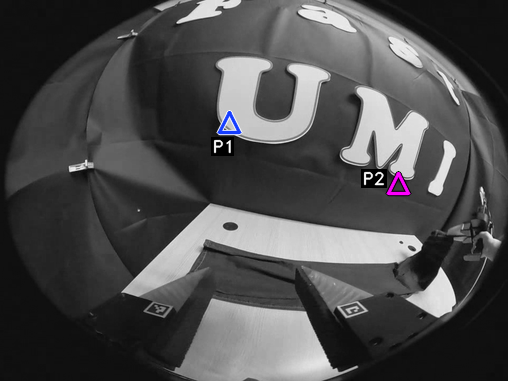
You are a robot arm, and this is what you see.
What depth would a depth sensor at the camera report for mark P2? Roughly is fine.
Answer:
around 17 inches
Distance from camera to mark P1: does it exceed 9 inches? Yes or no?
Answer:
yes
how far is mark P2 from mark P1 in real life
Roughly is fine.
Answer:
around 24 inches
